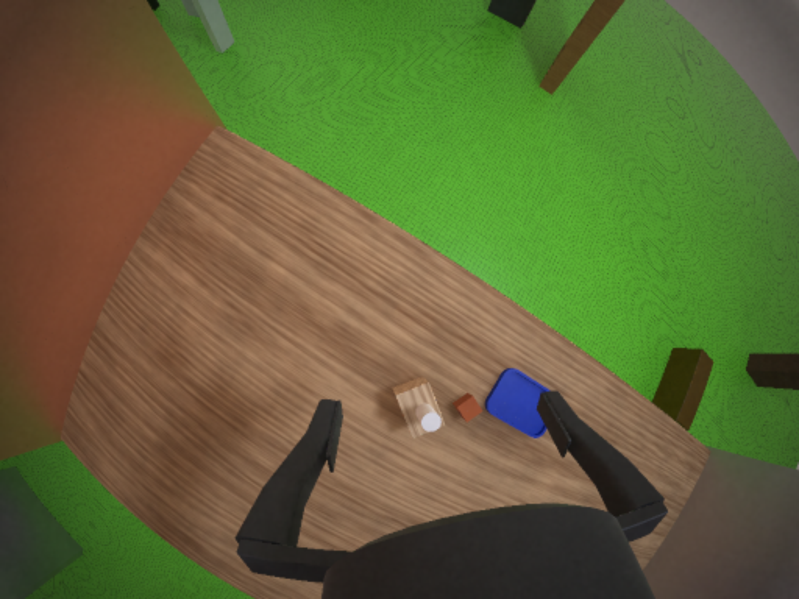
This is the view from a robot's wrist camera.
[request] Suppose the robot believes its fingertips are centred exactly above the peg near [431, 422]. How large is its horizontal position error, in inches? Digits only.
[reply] 3.1
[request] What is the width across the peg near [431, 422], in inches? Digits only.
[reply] 0.9
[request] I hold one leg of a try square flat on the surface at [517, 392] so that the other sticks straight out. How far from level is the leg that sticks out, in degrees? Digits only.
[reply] 90
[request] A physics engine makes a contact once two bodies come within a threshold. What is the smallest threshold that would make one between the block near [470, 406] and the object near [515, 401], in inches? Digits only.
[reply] 0.5
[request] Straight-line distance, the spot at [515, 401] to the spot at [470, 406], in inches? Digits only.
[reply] 3.3
